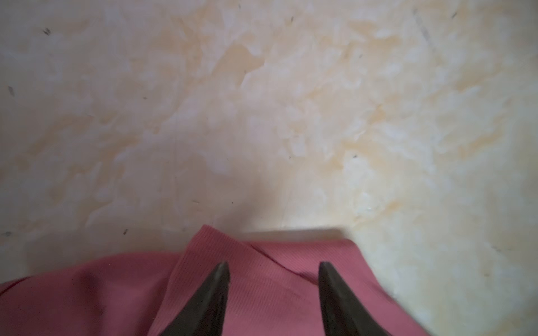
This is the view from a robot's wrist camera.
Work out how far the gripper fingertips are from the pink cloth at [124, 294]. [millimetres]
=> 111 millimetres
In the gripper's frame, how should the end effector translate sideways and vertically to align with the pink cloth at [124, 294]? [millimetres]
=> left: 101 millimetres and down: 44 millimetres
